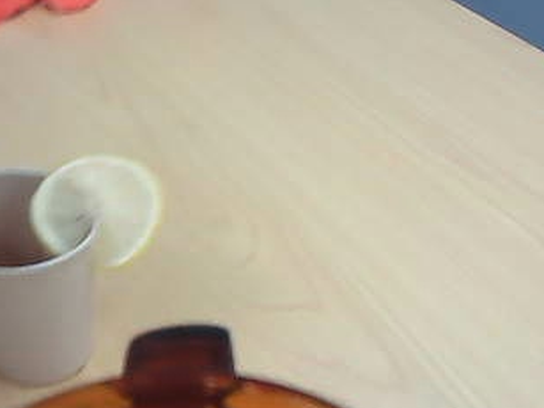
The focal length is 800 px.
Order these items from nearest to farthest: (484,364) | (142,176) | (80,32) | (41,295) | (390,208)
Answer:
(41,295), (142,176), (484,364), (390,208), (80,32)

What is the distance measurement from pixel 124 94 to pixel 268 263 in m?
0.216

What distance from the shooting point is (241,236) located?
1.676 feet

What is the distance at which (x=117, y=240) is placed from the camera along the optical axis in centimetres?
37.1

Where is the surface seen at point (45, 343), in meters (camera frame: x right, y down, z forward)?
(-0.109, 0.067, 0.384)

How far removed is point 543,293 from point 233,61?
330 mm

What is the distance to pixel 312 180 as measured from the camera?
564mm

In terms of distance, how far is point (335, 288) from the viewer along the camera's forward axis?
0.480 m

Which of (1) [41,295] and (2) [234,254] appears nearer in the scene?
(1) [41,295]

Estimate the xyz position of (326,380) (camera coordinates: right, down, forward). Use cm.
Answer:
(2.9, 9.4, 42.3)

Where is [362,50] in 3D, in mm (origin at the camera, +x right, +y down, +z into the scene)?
(79, -133, 719)

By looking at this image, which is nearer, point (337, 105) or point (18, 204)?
point (18, 204)

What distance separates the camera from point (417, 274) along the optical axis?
19.49 inches

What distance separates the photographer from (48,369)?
39.9 cm

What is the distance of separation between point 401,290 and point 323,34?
328 mm

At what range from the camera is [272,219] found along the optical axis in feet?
1.730

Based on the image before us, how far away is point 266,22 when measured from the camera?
74.9 centimetres

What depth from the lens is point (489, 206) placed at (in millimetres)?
555

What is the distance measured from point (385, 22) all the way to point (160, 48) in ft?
0.704

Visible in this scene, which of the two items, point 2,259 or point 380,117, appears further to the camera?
point 380,117

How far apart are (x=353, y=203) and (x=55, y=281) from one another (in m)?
0.245

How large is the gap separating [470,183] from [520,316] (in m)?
0.130

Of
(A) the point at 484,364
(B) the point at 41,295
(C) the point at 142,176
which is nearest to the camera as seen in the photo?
(B) the point at 41,295
